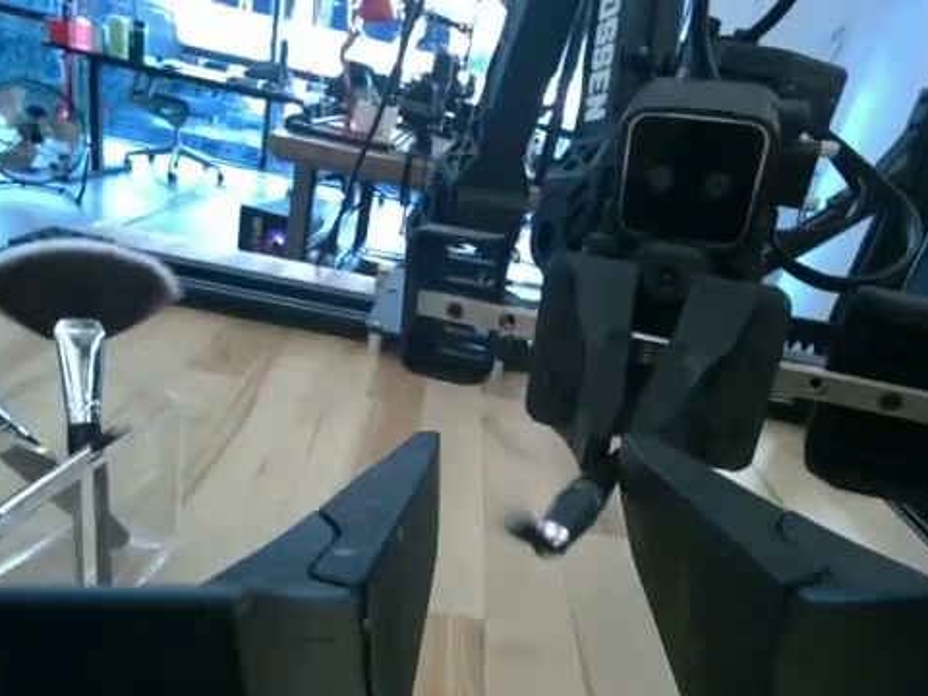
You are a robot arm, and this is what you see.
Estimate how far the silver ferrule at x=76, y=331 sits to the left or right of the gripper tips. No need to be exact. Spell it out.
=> left: eighteen centimetres
